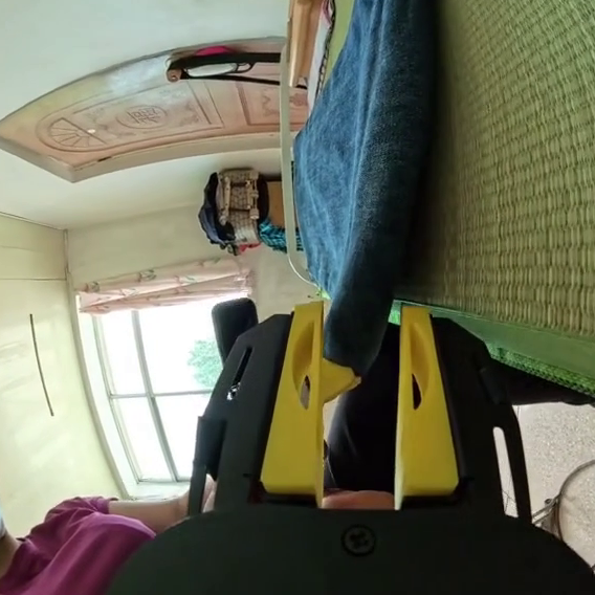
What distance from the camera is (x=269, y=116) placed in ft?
5.954

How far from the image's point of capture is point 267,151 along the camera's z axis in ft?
7.117

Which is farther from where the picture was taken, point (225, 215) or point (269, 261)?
point (269, 261)

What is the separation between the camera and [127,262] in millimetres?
3370

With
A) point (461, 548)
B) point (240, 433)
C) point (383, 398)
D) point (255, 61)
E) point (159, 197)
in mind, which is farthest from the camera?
point (159, 197)

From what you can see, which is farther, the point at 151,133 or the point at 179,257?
the point at 179,257

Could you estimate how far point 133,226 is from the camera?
3.322 meters

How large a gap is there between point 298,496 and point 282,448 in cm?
1.2

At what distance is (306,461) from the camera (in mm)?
64

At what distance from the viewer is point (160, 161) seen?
2.120 m

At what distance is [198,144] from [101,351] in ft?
10.424

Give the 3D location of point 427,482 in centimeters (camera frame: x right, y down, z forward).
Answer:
(2.8, 4.2, 5.3)

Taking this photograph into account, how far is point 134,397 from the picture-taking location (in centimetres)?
380.0

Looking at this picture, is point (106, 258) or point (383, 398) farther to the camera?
point (106, 258)

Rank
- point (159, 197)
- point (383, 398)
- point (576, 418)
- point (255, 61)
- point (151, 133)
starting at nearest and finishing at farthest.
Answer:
point (383, 398) < point (576, 418) < point (255, 61) < point (151, 133) < point (159, 197)

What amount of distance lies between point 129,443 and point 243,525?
5142 millimetres

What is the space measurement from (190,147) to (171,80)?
99.0 cm

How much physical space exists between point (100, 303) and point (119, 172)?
192.5 cm

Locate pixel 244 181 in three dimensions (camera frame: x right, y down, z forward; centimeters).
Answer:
(-46.7, -95.8, 238.5)

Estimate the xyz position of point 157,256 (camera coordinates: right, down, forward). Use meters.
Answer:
(-1.672, -0.491, 3.351)

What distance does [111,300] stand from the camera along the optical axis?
3.394 metres

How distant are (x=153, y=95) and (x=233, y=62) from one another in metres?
0.607

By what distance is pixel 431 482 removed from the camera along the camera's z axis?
53 millimetres
